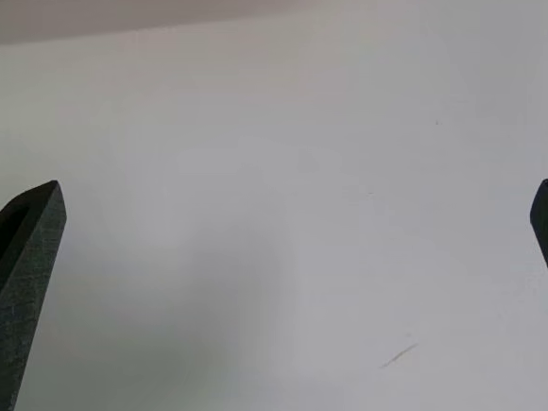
How far does the camera sit from pixel (416, 382)?
A: 48.6 cm
B: 18.2 cm
C: 11.2 cm
D: 29.8 cm
Answer: D
How far does the camera sit from pixel (529, 294)?
A: 175.6 cm
B: 99.6 cm
C: 32.0 cm
D: 56.4 cm
Answer: C
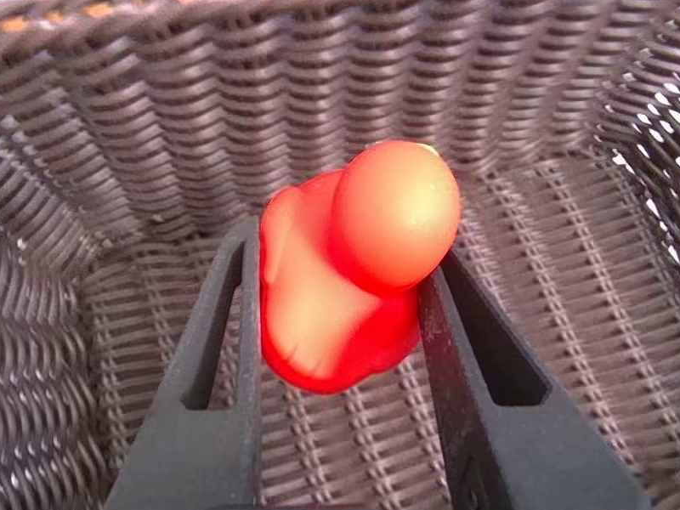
How far does the camera sit from the small red rubber toy @ (362, 258)?
A: 15.6 cm
B: 9.4 cm
Answer: B
How far does the camera sit from pixel (283, 472)?
A: 72.9 cm
B: 18.8 cm
C: 9.5 cm
D: 37.0 cm
Answer: B
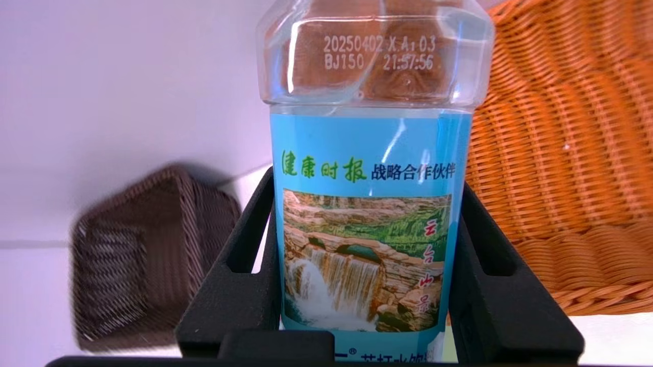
How far does the camera sit from the blue label @ (370, 225)?
A: 8.1 cm
B: 1.8 cm
C: 3.9 cm
Answer: A
How far does the camera sit from pixel (356, 219)?
A: 16.4 cm
B: 4.0 cm
C: 8.1 cm
D: 2.0 cm
Answer: C
